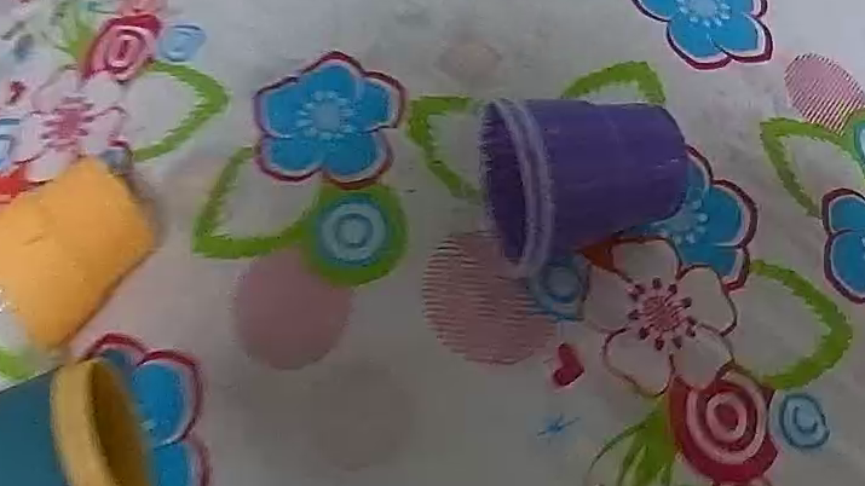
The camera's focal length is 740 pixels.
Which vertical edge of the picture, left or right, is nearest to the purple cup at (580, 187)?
right

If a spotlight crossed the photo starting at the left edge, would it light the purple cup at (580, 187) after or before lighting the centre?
after

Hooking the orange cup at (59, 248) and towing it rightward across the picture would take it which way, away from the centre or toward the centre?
toward the centre

